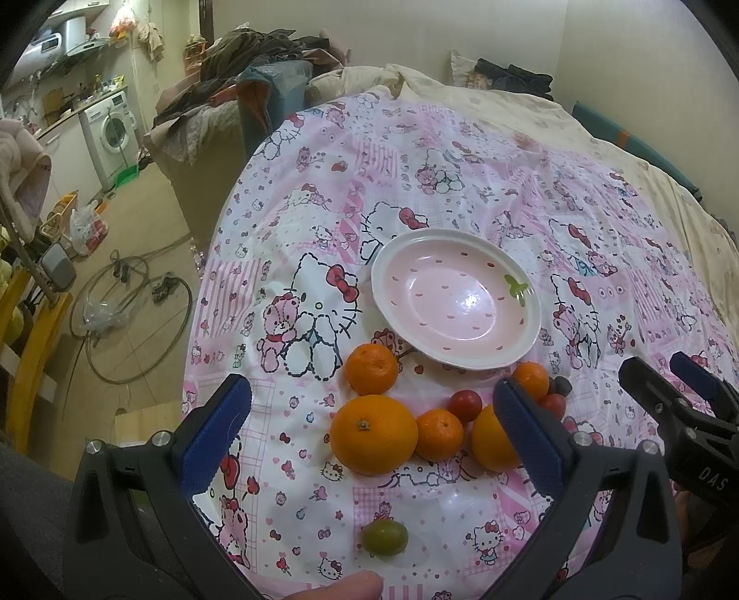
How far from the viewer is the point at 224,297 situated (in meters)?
0.304

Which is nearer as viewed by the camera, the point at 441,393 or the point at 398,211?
the point at 441,393

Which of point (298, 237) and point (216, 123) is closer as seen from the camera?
point (298, 237)

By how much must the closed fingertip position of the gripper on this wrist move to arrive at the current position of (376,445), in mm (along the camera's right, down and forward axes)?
(4, 62, 36)

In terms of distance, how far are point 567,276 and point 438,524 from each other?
0.352 metres

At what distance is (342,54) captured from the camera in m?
0.944

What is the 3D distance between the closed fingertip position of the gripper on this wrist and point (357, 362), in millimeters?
100

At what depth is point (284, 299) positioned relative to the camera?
272mm

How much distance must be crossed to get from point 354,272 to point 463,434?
0.674 feet

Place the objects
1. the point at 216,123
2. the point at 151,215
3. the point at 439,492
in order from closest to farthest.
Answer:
the point at 439,492
the point at 216,123
the point at 151,215

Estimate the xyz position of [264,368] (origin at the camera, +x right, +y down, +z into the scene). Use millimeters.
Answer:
(-92, 63, 229)

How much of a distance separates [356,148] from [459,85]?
1.243 m

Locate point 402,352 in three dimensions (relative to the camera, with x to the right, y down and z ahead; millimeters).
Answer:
(30, 53, 266)

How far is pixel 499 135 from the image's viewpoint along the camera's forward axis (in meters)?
0.714

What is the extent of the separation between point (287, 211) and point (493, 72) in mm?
1524

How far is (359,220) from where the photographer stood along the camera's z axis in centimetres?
36.7

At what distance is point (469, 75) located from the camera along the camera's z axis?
1147mm

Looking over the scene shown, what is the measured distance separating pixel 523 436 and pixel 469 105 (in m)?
1.221

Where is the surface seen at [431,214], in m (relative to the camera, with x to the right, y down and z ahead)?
(0.090, -0.122, 0.407)

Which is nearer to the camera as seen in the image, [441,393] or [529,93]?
[441,393]

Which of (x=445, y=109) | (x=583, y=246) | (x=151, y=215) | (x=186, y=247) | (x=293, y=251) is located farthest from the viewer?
(x=151, y=215)

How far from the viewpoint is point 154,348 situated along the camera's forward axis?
0.740 metres

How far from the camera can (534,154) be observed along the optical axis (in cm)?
53.2

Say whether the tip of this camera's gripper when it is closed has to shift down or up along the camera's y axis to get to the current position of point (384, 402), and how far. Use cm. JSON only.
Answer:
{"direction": "down", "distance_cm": 4.1}

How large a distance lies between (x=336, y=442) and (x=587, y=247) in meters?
0.496

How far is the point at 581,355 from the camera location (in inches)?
10.45

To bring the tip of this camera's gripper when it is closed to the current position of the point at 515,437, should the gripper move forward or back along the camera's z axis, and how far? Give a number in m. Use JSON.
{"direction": "back", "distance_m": 0.048}
